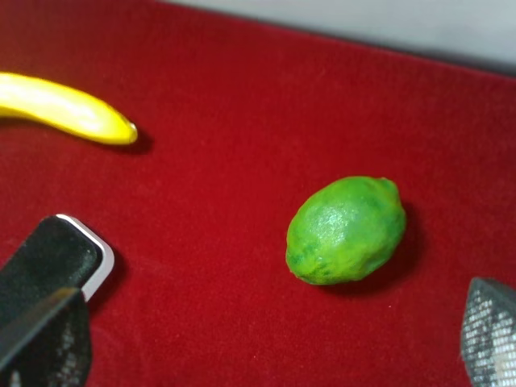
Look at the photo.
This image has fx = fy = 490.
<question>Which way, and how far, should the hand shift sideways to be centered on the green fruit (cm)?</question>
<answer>5.7 cm right</answer>
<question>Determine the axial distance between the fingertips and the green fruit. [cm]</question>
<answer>17.2 cm</answer>
